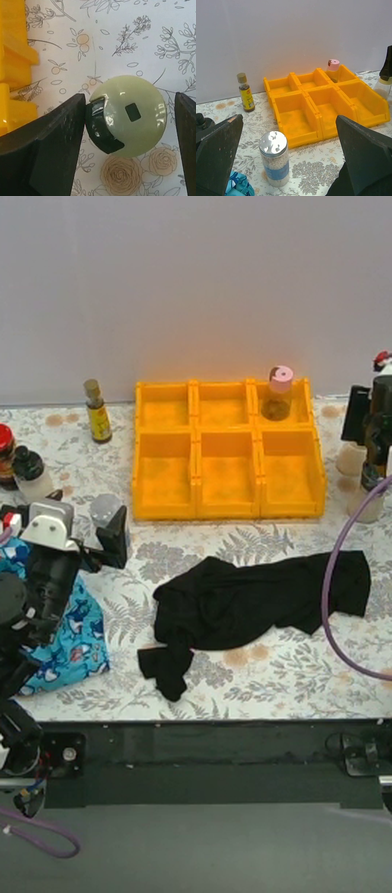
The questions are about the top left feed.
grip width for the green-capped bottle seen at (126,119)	1.8 in.
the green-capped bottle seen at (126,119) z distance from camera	5.6 in.
